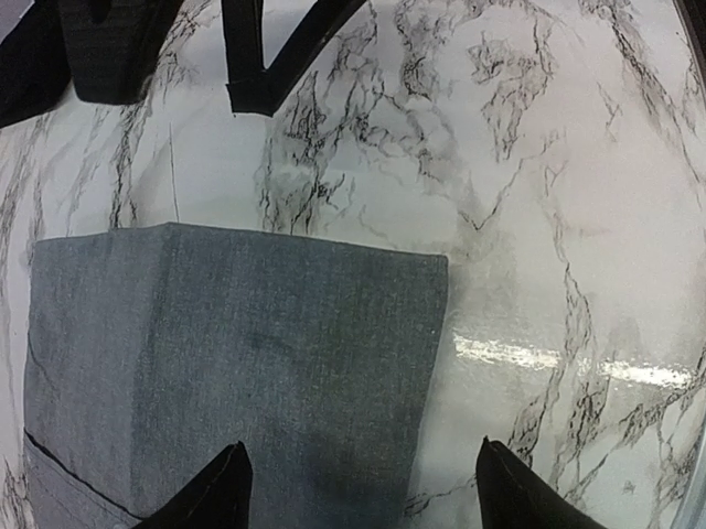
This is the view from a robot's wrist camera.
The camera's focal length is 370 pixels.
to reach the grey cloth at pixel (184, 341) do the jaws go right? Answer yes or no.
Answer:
No.
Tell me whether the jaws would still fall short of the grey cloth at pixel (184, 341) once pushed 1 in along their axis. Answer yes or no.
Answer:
Yes.
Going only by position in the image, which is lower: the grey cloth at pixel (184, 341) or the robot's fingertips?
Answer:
The robot's fingertips.
